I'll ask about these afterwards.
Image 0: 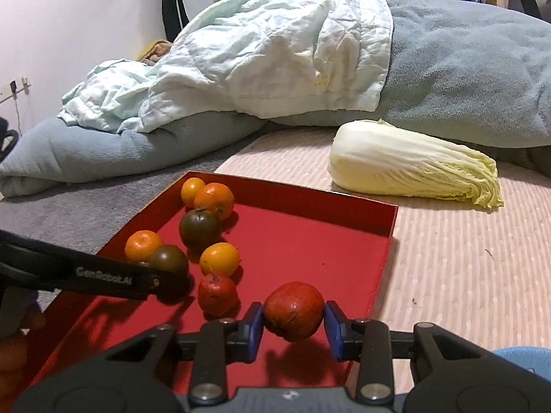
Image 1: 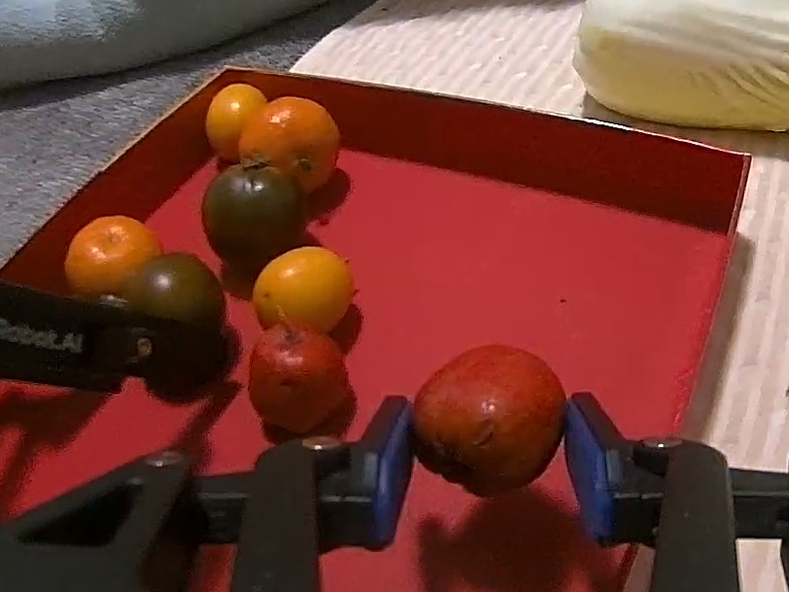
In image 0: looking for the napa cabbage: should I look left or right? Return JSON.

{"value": "right"}

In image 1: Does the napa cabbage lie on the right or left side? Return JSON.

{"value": "right"}

